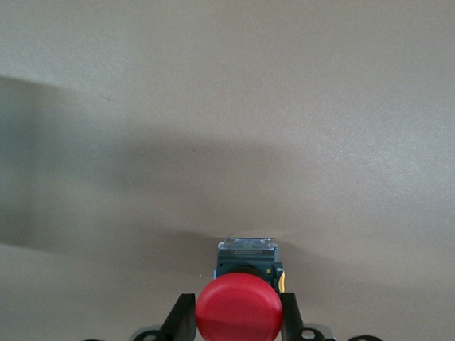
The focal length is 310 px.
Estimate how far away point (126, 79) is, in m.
0.192
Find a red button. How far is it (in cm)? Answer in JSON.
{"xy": [239, 309], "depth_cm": 13.1}
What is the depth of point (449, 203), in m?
0.197
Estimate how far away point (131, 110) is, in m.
0.195
